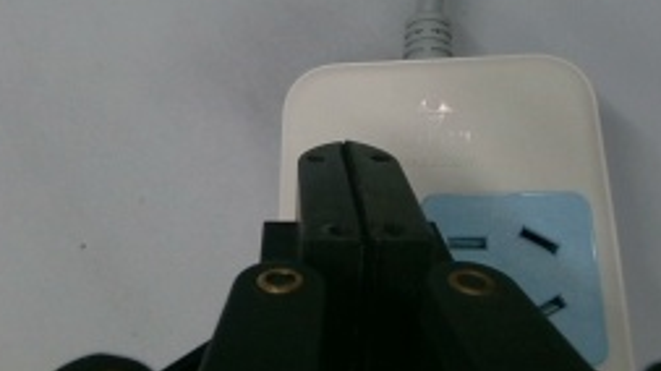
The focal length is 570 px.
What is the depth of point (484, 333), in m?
0.060
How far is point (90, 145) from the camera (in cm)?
17.6
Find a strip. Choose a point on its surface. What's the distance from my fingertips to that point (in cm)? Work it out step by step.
Where the fingertips would meet: at (328, 179), depth ≈ 11.2 cm
Strip: at (442, 113), depth ≈ 12.8 cm
Ahead = object depth - fingertip depth = 12.8 - 11.2 = 1.6 cm
Right of the fingertips ≈ 2.7 cm
Down from the fingertips ≈ -1.4 cm
Distance = √(ahead² + right² + down²) = √(1.6² + 2.7² + (-1.4)²) = 3.4 cm
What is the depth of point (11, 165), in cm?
17.9
